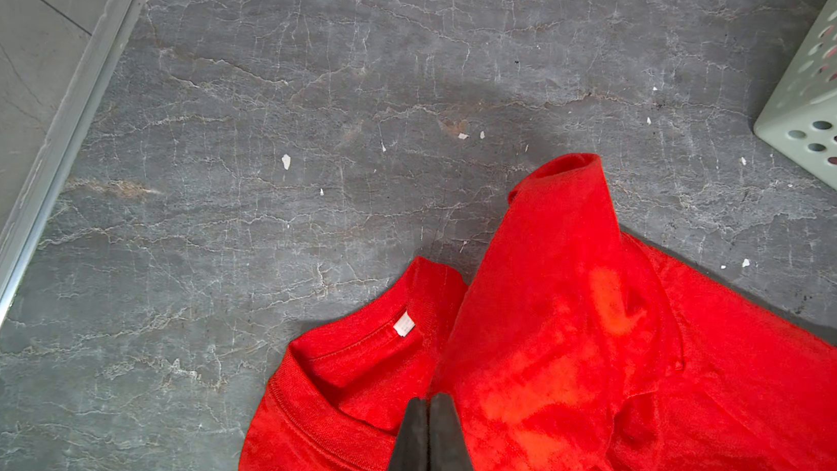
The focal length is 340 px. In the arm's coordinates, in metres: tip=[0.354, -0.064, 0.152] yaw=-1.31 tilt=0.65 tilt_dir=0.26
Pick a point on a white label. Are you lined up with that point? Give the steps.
White label: at (405, 324)
Going straight down, the gripper lands at: (427, 350)
Offset right in the image ≈ -0.015 m
Offset up in the image ≈ 0.014 m
Image right, in the arm's axes = (cos(yaw), sin(yaw)) = (cos(-1.31), sin(-1.31)) = (0.258, -0.966)
Image up, in the arm's axes = (-sin(yaw), cos(yaw)) = (0.966, 0.258)
Move = offset right × image right + offset up × image up = -0.015 × (0.258, -0.966) + 0.014 × (0.966, 0.258) = (0.010, 0.018) m
Target = tip + move = (0.354, -0.064) + (0.010, 0.018) = (0.364, -0.046) m
Length of the move = √(0.010² + 0.018²) = 0.021 m
Lined up (within 0.02 m)? 0.021 ≥ 0.02, so no
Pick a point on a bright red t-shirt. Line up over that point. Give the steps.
Bright red t-shirt: at (663, 420)
Going straight down, the gripper lands at: (427, 350)
Offset right in the image ≈ 0.149 m
Offset up in the image ≈ -0.042 m
Image right, in the arm's axes = (cos(yaw), sin(yaw)) = (cos(-1.31), sin(-1.31)) = (0.258, -0.966)
Image up, in the arm's axes = (-sin(yaw), cos(yaw)) = (0.966, 0.258)
Move = offset right × image right + offset up × image up = 0.149 × (0.258, -0.966) + (-0.042) × (0.966, 0.258) = (-0.002, -0.155) m
Target = tip + move = (0.354, -0.064) + (-0.002, -0.155) = (0.352, -0.219) m
Length of the move = √((-0.002)² + (-0.155)²) = 0.155 m
Lined up before moving (within 0.02 m)? 0.155 ≥ 0.02, so no
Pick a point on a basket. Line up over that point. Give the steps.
Basket: at (816, 103)
Going straight down, the gripper lands at: (427, 350)
Offset right in the image ≈ 0.232 m
Offset up in the image ≈ 0.135 m
Image right, in the arm's axes = (cos(yaw), sin(yaw)) = (cos(-1.31), sin(-1.31)) = (0.258, -0.966)
Image up, in the arm's axes = (-sin(yaw), cos(yaw)) = (0.966, 0.258)
Move = offset right × image right + offset up × image up = 0.232 × (0.258, -0.966) + 0.135 × (0.966, 0.258) = (0.190, -0.189) m
Target = tip + move = (0.354, -0.064) + (0.190, -0.189) = (0.544, -0.253) m
Length of the move = √(0.190² + (-0.189)²) = 0.268 m
Lined up before moving (within 0.02 m)? 0.268 ≥ 0.02, so no
